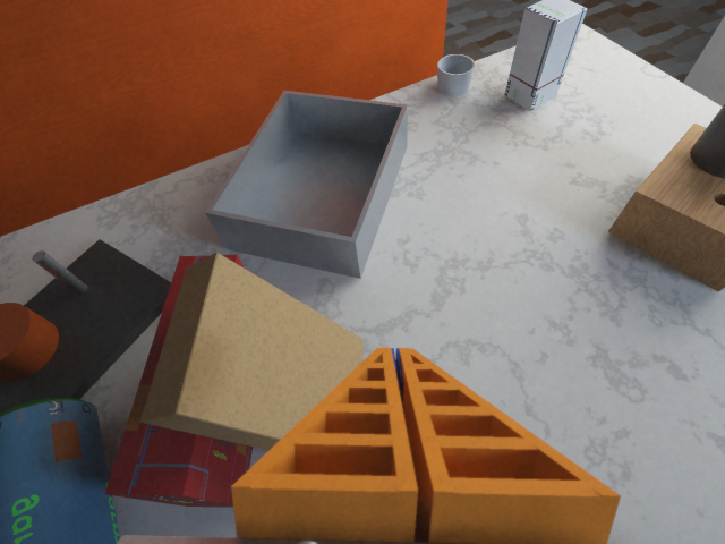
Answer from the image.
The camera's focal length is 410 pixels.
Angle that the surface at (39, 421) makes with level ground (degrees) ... 33 degrees
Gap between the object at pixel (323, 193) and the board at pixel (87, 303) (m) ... 0.045 meters
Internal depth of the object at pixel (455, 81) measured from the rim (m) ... 0.020 meters
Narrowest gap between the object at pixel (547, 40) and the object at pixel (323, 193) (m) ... 0.116 meters
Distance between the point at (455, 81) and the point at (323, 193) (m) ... 0.170 meters
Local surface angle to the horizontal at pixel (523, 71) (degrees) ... 90 degrees
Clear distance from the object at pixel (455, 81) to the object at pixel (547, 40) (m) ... 0.033 meters
